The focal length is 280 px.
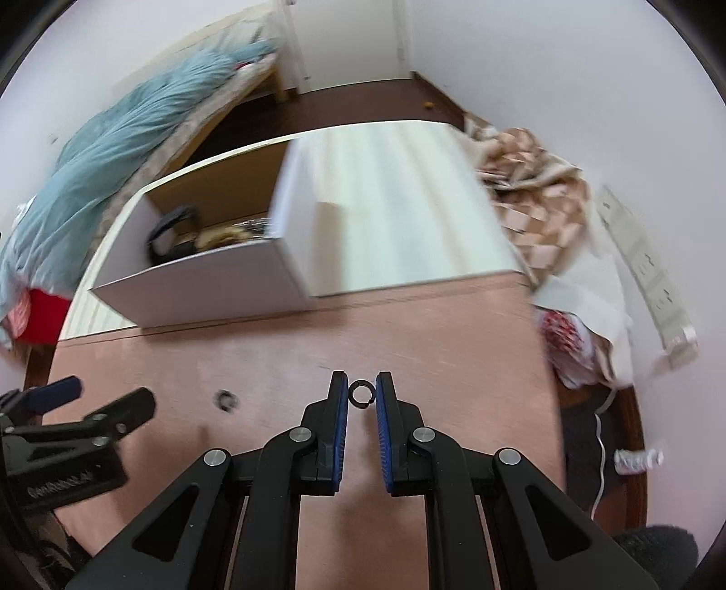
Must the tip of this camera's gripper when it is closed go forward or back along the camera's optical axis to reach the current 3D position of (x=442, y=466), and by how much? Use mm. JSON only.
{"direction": "back", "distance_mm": 69}

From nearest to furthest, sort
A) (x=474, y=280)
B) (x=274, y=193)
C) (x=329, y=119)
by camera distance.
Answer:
1. (x=474, y=280)
2. (x=274, y=193)
3. (x=329, y=119)

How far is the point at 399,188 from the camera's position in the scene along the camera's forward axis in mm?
245

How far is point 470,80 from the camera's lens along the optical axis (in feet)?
3.02

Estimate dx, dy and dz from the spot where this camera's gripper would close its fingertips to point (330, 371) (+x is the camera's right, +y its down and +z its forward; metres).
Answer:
(-0.020, 0.002, 0.037)

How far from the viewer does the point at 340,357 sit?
0.17 meters

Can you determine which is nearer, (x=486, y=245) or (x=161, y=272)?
(x=161, y=272)

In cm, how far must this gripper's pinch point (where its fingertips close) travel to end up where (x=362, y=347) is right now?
4.4

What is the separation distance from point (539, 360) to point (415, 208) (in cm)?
15.7

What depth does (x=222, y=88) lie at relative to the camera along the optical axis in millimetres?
784

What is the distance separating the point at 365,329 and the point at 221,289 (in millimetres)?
95

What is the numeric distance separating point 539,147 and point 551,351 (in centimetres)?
63.2

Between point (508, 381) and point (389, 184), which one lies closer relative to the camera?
point (508, 381)

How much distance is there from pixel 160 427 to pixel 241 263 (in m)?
0.14

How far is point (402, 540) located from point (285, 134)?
5.583ft

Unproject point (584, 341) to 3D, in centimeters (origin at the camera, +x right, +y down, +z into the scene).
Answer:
(41.2, 6.2, 39.5)

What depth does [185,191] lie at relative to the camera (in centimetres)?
21.3

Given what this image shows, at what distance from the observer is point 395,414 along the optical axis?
0.09 meters

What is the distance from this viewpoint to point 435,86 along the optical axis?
137.3 cm

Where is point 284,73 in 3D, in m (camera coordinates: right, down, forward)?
(-0.611, -1.870, 1.580)

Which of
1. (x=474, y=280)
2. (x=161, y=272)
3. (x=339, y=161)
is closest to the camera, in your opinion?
(x=161, y=272)

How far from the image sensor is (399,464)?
2.59 inches

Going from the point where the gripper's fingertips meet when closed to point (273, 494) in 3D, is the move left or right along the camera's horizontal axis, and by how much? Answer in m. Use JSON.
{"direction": "left", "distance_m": 0.021}

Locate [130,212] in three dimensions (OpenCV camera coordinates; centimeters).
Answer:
(-21.9, -9.1, 18.6)

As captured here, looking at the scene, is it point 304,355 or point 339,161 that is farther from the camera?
point 339,161

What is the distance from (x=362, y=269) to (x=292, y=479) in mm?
161

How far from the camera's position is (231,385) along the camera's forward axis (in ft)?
0.55
